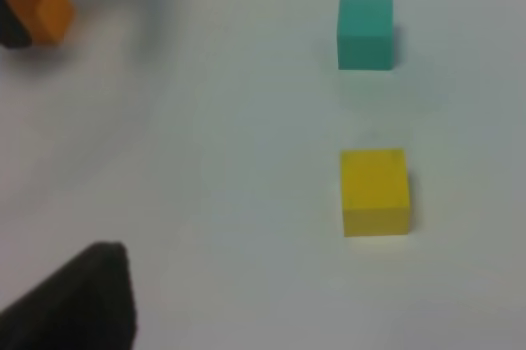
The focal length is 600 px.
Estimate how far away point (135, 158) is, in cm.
41.7
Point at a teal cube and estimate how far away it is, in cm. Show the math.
Pixel: (364, 31)
Endpoints: (337, 33), (394, 33)
Size in pixels = 394 − 337 = 57 px
Actual size ≈ 4.1 cm
Distance = focal length × actual size / size in pixels = 600 × 4.1 / 57 = 43.2 cm
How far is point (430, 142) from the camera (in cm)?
41.3
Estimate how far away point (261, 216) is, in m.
0.384
